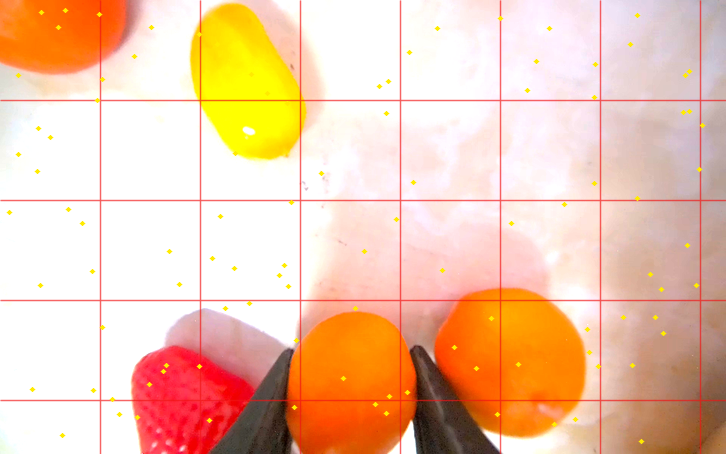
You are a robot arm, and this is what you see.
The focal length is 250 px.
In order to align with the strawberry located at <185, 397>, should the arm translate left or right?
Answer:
left
